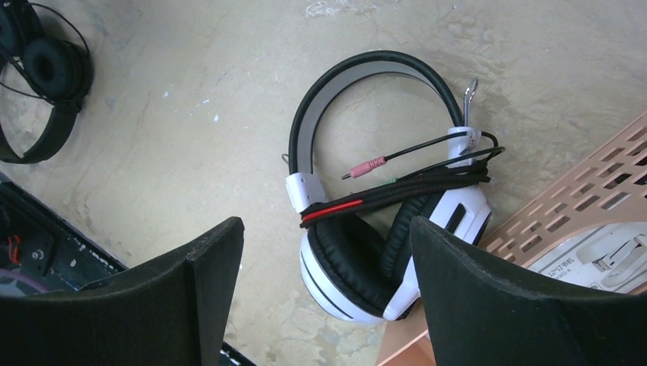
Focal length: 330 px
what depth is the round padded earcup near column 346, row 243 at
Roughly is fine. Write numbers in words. two hundred forty-two millimetres
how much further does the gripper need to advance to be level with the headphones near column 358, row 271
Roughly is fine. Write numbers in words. seventeen millimetres
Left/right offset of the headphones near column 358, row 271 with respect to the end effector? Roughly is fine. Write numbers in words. right by twenty-one millimetres
